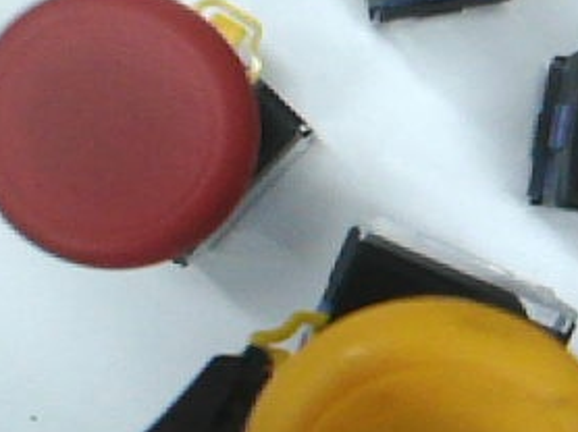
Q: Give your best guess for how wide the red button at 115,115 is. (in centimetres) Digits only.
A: 3.8
